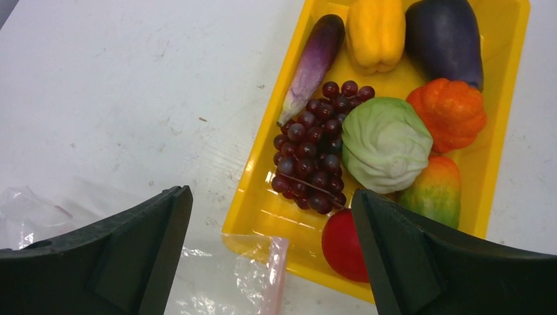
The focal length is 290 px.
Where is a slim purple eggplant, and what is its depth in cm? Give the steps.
Location: (326, 39)
Edge pixels: (297, 65), (324, 77)
Size in pixels = √((324 − 297)² + (77 − 65)²) = 30 px
Physical size ≈ 3.4 cm
Depth = focal length × physical size / size in pixels = 290 × 3.4 / 30 = 32.9 cm
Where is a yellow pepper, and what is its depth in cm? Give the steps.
Location: (376, 22)
Edge pixels: (346, 37), (404, 37)
Size in pixels = 404 − 346 = 58 px
Physical size ≈ 6.6 cm
Depth = focal length × physical size / size in pixels = 290 × 6.6 / 58 = 33.0 cm
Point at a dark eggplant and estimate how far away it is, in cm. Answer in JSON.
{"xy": [441, 45], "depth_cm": 31.8}
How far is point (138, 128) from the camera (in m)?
0.399
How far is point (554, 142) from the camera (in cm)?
34.1
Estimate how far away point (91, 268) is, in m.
0.070
